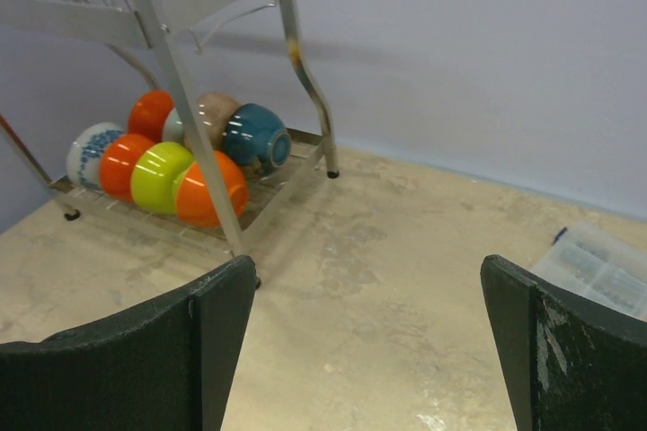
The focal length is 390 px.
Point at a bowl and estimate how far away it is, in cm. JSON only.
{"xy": [96, 138], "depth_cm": 59.3}
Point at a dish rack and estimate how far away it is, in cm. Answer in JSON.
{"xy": [122, 24], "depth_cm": 31.1}
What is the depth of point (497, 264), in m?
0.133
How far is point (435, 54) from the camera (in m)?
0.623
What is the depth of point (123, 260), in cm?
60.4
